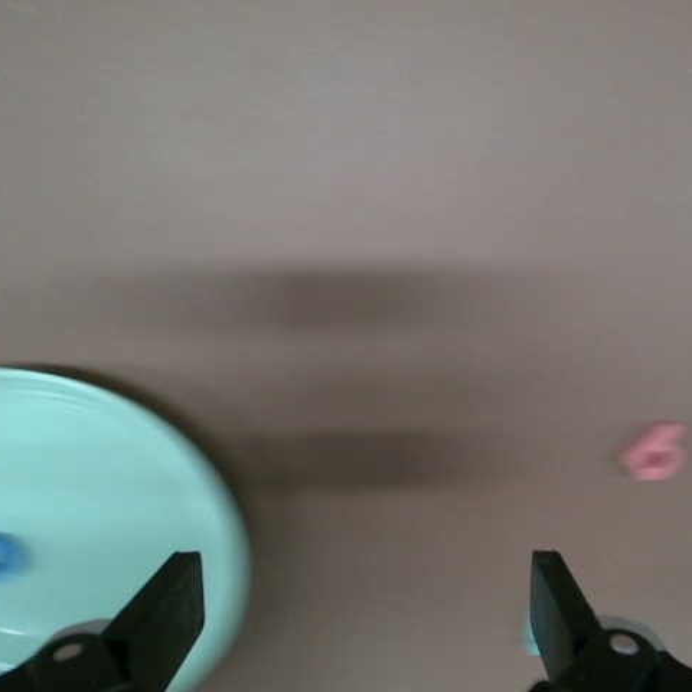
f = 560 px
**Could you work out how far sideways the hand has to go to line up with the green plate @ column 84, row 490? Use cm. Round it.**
left by 15 centimeters

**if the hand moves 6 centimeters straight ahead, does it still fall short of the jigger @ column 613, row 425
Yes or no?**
I'd need a view that shows the jigger, and this one doesn't.

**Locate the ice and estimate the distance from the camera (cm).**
I don't see the ice anywhere in the frame.

